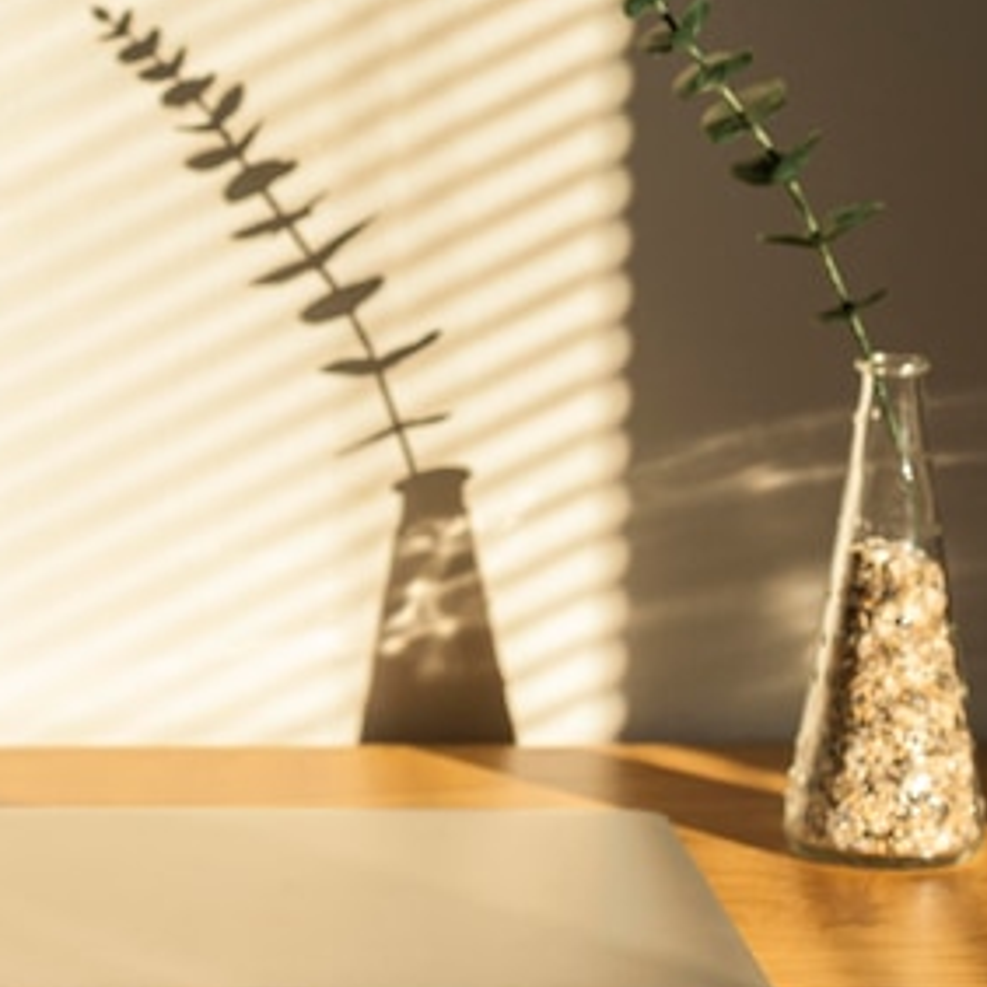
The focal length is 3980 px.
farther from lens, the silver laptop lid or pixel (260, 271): pixel (260, 271)
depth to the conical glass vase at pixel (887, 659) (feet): 3.9
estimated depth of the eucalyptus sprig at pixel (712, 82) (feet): 4.0
